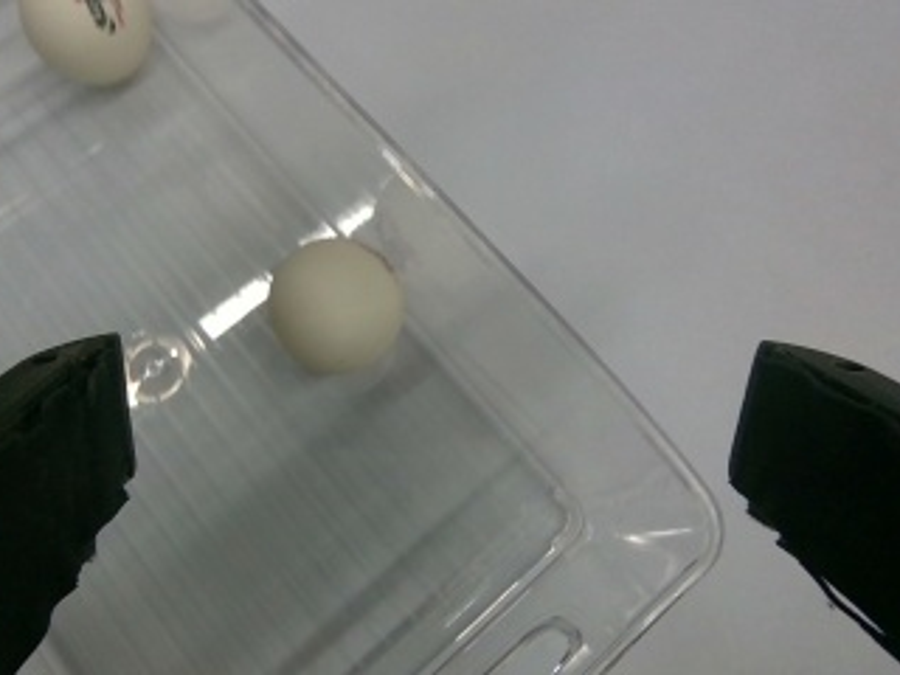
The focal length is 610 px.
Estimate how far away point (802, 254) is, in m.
0.216
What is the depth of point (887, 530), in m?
0.062
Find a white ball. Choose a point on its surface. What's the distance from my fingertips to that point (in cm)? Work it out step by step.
Where the fingertips would meet: at (426, 378), depth ≈ 11.4 cm
White ball: at (85, 35), depth ≈ 19.2 cm
Forward = object depth - fingertip depth = 19.2 - 11.4 = 7.8 cm
Right of the fingertips ≈ -10.1 cm
Down from the fingertips ≈ -10.3 cm
Straight-line distance = √(forward² + right² + down²) = √(7.8² + (-10.1)² + (-10.3)²) = 16.4 cm
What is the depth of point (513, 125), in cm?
22.5
